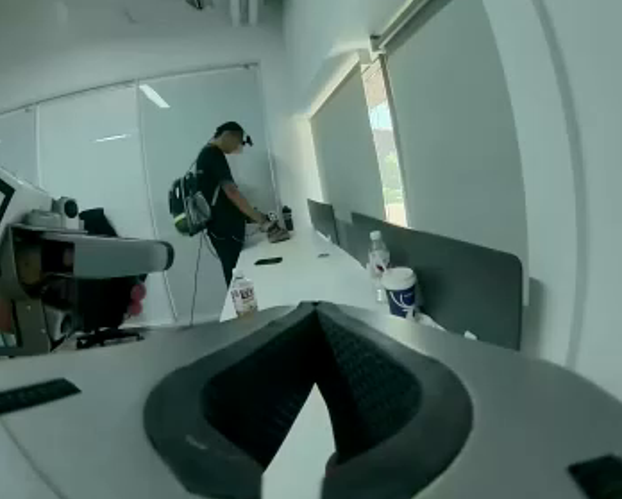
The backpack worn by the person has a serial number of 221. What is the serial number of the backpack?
The backpack's serial number is 221.
For this image, determine the depth of point (267,81).
2.21m.
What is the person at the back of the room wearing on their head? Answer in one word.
Cap
Quick check: how far is the cup at (404,294) from point (176,201)?
1.70m.
Estimate how far from the lens the cup at (404,294) is.
0.68m.
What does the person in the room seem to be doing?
The person is standing at the long table and handling something on it.
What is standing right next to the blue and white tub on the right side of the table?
A clear plastic bottle is standing next to the blue and white tub.
